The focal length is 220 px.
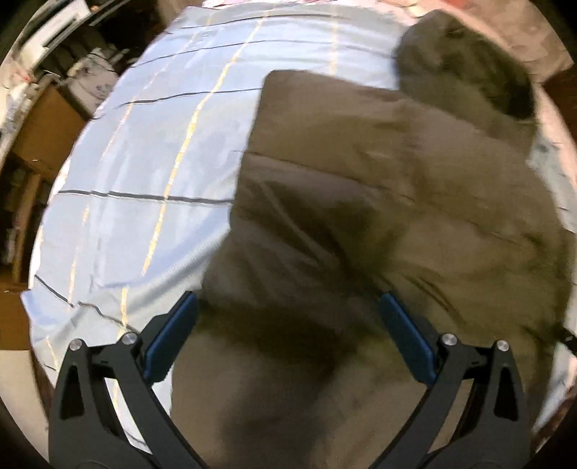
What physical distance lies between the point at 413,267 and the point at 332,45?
373 mm

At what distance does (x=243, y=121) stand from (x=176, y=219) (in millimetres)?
133

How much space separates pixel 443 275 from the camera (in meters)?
0.13

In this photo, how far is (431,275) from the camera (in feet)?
0.42

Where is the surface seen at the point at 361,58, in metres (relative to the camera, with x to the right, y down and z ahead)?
(0.119, -0.282, 0.270)

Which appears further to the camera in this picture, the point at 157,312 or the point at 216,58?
the point at 216,58

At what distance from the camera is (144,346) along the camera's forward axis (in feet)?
0.20

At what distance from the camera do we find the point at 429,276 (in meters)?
0.13

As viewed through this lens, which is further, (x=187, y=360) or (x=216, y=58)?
(x=216, y=58)

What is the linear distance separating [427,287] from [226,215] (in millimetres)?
179

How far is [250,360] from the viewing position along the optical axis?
13.2cm

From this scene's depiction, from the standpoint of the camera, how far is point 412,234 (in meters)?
0.14

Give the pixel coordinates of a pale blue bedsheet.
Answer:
(144, 162)

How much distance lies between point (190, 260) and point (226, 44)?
38.7cm

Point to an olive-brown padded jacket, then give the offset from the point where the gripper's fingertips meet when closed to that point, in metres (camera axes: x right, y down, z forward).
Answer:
(379, 216), offset (0.061, -0.044, 0.009)

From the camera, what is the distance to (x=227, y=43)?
29.3 cm

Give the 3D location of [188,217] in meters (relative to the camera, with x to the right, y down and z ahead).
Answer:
(-0.099, -0.012, 0.202)

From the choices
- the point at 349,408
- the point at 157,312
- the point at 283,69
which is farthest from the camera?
the point at 283,69

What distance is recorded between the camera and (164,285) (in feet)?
0.60
